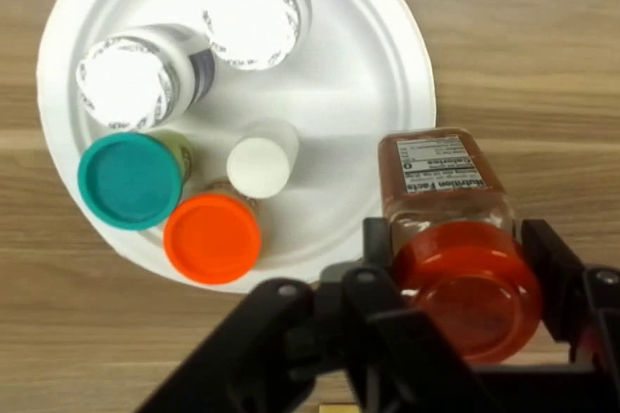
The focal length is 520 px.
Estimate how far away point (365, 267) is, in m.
0.128
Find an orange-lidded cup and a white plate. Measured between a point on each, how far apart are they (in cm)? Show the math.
Orange-lidded cup: pixel (212, 238), depth: about 27.6 cm
White plate: pixel (360, 71), depth: about 30.3 cm
Difference in the image plane: about 12.4 cm
Depth difference = 30.3 - 27.6 = 2.7 cm
Distance = sqrt(difference in the image plane^2 + depth difference^2) = sqrt(12.4^2 + 2.7^2) = 12.7 cm
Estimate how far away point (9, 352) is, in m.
0.351
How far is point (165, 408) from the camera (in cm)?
8.4
